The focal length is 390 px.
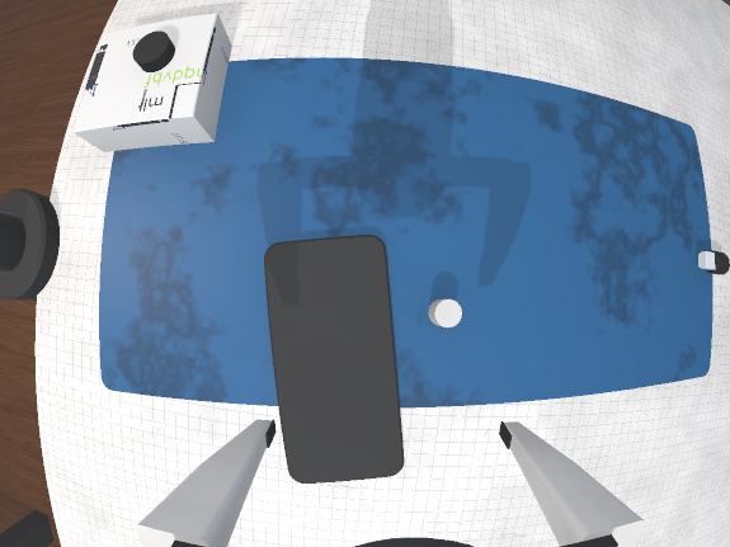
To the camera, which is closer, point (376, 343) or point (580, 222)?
point (376, 343)

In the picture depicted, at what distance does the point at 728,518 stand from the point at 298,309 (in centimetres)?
54.8

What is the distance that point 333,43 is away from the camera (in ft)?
0.847

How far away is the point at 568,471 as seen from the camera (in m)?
0.119

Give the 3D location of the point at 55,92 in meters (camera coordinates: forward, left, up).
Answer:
(1.015, 1.159, 0.686)

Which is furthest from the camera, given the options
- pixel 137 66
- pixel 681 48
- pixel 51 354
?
pixel 681 48

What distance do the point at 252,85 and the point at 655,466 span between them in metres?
0.462

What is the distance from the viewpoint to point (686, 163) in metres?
0.269

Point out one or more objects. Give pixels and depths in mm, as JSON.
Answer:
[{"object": "box", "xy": [160, 95], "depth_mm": 205}, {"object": "phone", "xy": [334, 358], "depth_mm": 235}, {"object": "plug", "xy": [714, 262], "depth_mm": 249}, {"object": "cap", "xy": [444, 312], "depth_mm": 229}]

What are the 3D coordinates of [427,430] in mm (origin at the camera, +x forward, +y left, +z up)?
(242, -41, -105)

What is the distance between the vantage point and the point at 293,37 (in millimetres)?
257

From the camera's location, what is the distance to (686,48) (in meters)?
0.282

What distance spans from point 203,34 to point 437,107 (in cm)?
17.1

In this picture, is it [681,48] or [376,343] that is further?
[681,48]

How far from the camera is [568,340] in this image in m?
0.251

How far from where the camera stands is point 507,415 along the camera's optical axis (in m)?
0.246

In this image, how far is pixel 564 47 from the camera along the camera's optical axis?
26.9 cm

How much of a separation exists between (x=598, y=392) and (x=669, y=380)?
0.085 meters
